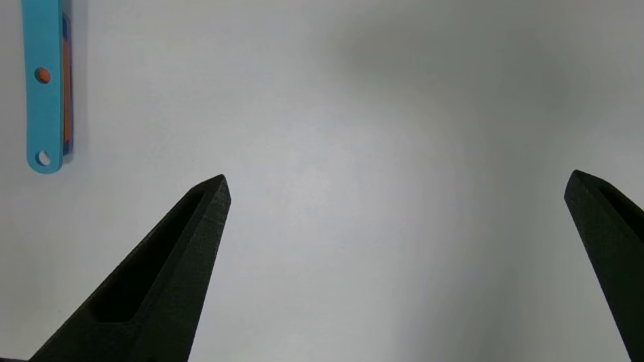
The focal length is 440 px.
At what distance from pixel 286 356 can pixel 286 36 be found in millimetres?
220

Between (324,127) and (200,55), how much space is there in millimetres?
85

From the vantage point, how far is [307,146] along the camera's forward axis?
284 mm

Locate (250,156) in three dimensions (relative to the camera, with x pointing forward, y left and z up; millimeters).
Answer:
(288, 44, 15)

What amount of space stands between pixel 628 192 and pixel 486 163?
3.88 inches

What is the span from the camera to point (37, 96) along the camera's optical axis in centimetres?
27.9

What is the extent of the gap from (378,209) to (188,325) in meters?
0.202

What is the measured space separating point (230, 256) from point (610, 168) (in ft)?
0.849

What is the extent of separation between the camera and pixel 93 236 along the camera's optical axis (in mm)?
311

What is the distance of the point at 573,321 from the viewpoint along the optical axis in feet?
0.976

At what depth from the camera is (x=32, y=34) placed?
27.0 centimetres

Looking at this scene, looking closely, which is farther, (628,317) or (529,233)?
(529,233)

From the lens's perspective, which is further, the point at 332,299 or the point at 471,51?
the point at 332,299

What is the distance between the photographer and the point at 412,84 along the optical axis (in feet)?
0.885

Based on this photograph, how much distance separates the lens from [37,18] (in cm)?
26.8

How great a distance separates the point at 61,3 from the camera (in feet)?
0.876

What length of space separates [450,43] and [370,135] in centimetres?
7.2

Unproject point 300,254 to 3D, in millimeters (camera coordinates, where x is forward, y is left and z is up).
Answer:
(301, 14, -50)

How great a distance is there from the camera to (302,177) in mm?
289

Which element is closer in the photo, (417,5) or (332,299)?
(417,5)

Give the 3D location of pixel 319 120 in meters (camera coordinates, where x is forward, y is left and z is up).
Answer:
(0.279, 0.001, 0.037)

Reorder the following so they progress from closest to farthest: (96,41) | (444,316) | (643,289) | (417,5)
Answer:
(643,289), (417,5), (96,41), (444,316)

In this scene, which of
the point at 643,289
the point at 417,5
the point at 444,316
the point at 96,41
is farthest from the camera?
the point at 444,316
